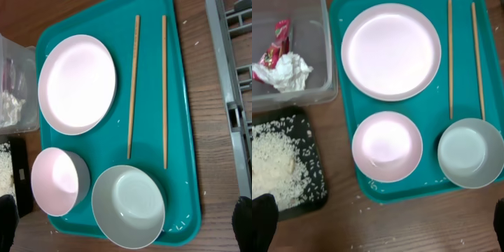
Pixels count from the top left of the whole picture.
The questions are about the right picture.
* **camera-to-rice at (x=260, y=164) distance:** 43.2 centimeters
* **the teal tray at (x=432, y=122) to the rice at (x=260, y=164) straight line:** 33.3 centimeters
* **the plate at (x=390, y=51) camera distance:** 43.9 centimeters
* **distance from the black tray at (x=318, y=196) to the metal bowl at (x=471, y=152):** 30.0 centimeters
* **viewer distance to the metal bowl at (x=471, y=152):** 42.4 centimeters
